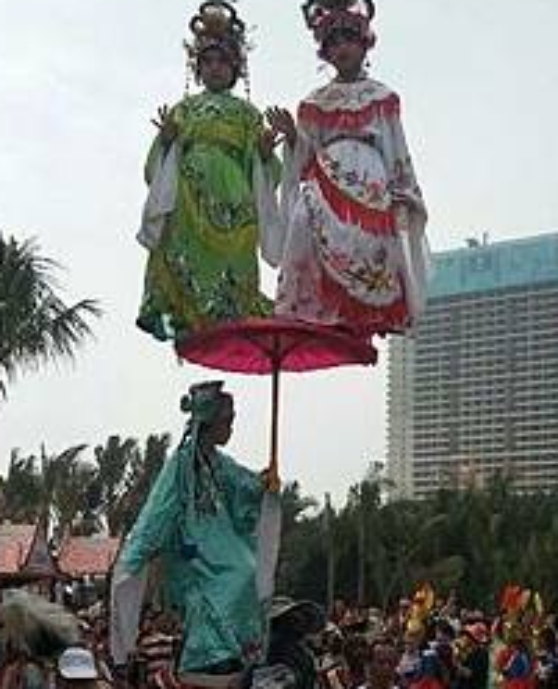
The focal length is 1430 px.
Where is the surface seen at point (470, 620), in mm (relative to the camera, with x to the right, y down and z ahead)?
(2954, 4249, 21704)

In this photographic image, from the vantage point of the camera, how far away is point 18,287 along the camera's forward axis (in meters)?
29.5

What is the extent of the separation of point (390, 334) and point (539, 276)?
67.5 metres

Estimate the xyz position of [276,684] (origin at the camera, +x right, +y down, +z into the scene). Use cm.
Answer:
(-1, 131, 542)

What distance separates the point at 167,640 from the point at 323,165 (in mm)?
4308

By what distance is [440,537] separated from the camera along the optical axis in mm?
52918

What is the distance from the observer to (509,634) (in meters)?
14.1

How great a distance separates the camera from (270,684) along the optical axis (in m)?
5.41

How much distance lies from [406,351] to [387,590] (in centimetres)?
2561

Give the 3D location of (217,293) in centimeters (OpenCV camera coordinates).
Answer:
(-27, -23, 647)

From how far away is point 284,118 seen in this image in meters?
6.70

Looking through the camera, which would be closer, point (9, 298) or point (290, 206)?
point (290, 206)

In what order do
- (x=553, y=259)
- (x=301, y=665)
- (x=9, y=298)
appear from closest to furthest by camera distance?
1. (x=301, y=665)
2. (x=9, y=298)
3. (x=553, y=259)

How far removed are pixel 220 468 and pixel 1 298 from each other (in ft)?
77.9

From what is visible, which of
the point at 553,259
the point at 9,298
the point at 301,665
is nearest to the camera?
the point at 301,665

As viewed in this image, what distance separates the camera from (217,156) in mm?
6544

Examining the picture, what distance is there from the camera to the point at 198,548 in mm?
6000

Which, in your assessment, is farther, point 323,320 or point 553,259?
point 553,259

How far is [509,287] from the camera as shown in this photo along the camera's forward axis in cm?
7327

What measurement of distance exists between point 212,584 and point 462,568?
4460 cm

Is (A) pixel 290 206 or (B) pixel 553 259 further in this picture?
(B) pixel 553 259

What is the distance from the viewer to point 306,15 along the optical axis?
6.96 meters

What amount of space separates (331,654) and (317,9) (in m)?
8.91
